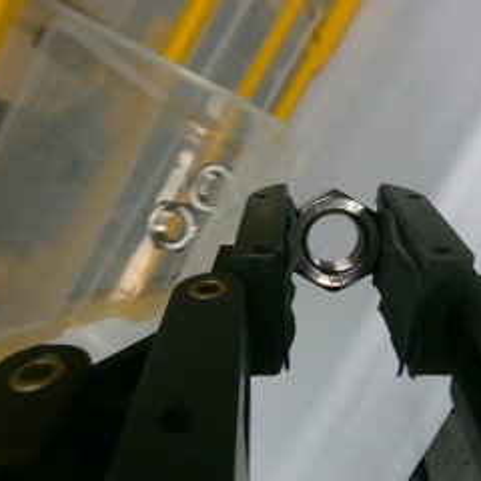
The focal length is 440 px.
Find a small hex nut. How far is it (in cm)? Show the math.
Pixel: (331, 275)
Edge pixels: (332, 191), (341, 287)
Span in the image = √((341 - 332)² + (287 - 191)²) = 96 px
Physical span ≈ 2.3 cm
Distance = focal length × physical span / span in the image = 440 × 2.3 / 96 = 10.5 cm
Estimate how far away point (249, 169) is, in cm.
37.0
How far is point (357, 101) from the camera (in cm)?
40.2
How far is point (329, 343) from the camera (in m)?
0.401
